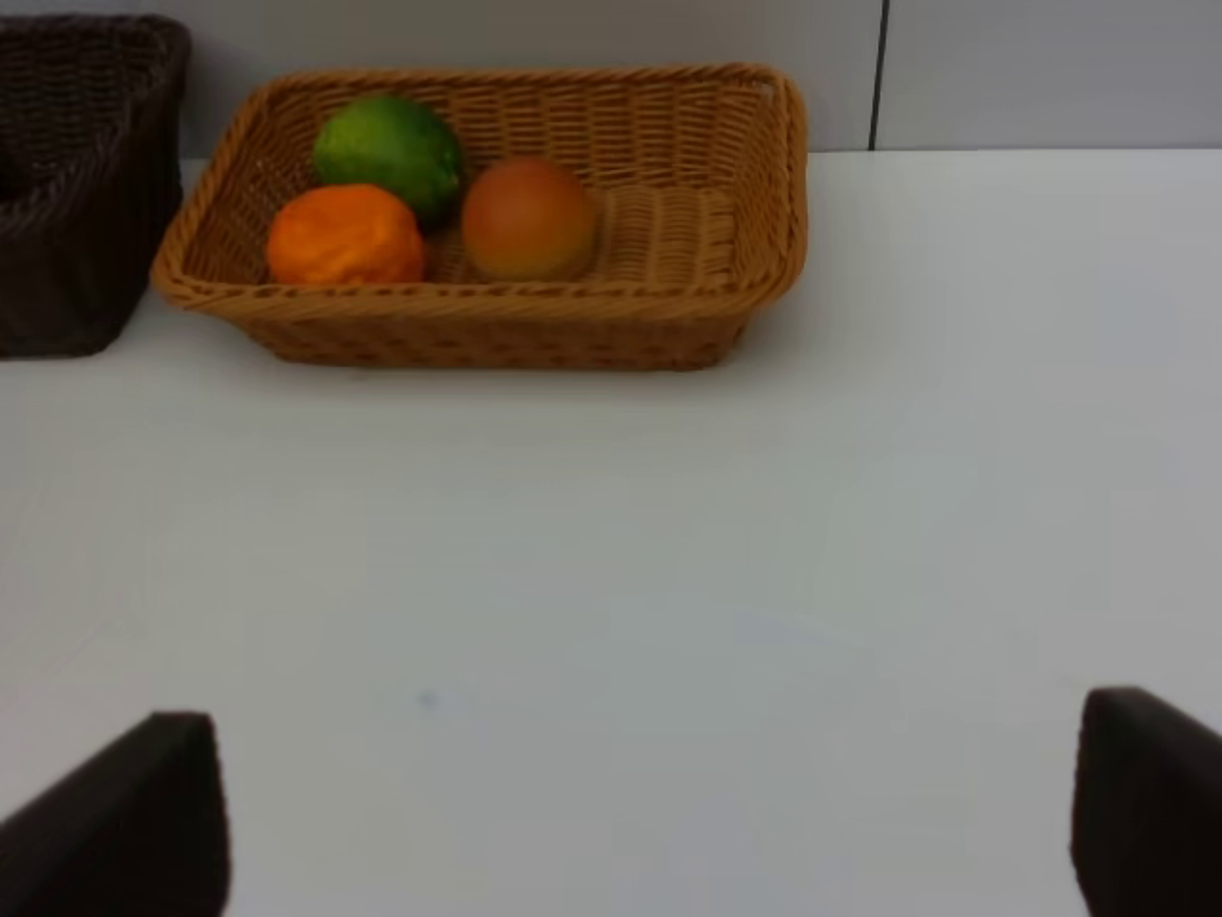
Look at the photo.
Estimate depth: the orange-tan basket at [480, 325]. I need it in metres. 0.518 m
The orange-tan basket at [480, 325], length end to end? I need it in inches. 11.5 in
